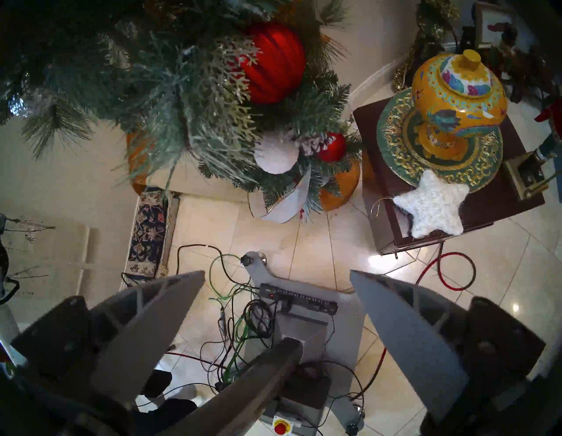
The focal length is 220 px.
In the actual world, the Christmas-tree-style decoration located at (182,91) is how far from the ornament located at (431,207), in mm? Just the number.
379

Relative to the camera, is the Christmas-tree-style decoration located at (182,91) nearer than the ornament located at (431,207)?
yes

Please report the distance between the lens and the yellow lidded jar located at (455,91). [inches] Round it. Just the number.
9

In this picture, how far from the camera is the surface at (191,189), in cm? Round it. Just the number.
141

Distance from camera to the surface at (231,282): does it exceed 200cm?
no

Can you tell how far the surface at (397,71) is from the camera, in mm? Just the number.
1070

